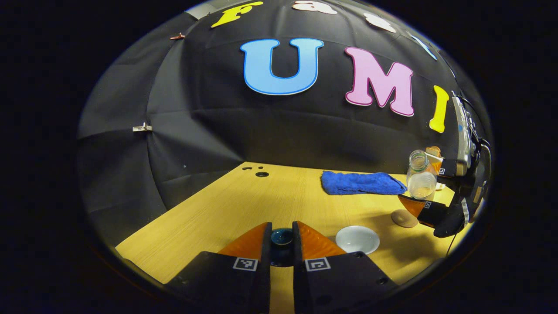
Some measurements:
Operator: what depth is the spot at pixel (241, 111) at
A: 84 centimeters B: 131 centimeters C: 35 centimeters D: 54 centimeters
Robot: D
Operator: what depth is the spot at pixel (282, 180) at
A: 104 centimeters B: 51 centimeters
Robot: B
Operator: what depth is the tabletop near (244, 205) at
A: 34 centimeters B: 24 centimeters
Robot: A
